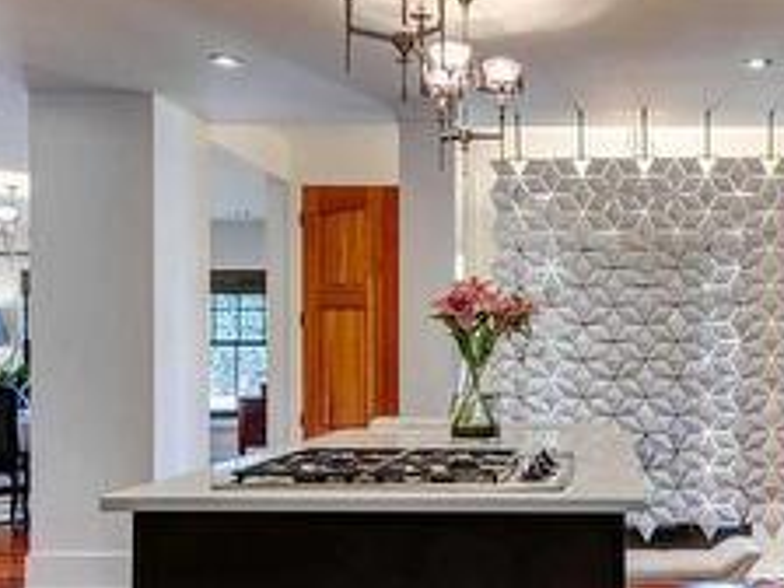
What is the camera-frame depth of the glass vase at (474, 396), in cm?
330.7
